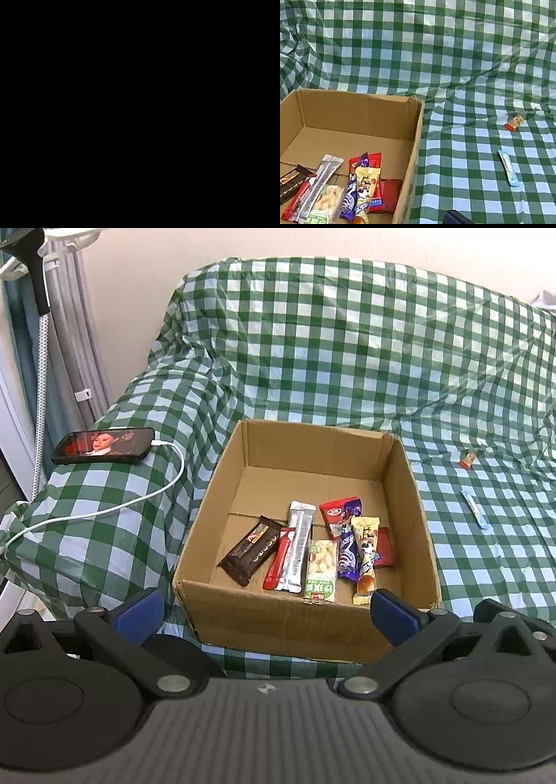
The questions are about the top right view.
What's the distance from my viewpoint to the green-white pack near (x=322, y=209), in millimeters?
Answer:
382 millimeters
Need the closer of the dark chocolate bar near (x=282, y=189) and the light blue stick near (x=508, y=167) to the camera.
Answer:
the dark chocolate bar
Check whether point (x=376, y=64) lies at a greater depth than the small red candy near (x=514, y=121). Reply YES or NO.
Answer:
YES
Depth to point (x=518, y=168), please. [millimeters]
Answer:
571 millimeters
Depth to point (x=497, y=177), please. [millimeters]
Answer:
544 millimeters
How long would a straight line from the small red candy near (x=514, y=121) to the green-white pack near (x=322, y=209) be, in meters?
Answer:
0.520 meters
